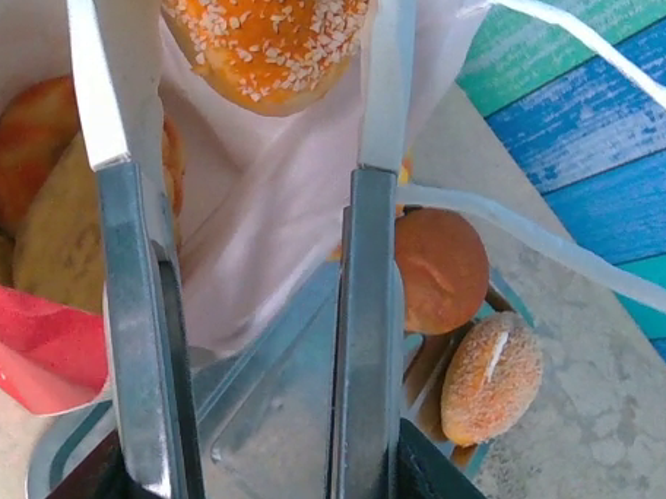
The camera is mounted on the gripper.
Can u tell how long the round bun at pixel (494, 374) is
Approximately 4.1 inches

